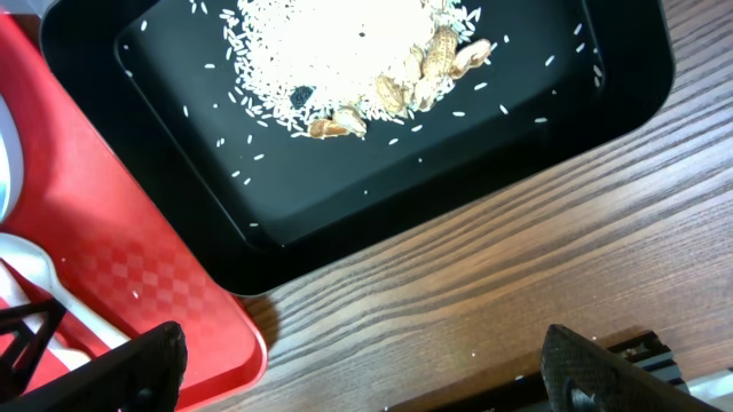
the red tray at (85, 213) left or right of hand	left
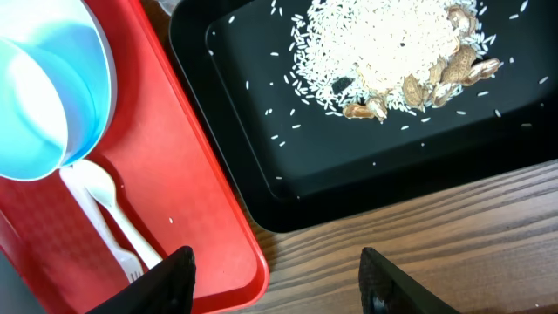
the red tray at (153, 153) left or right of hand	left
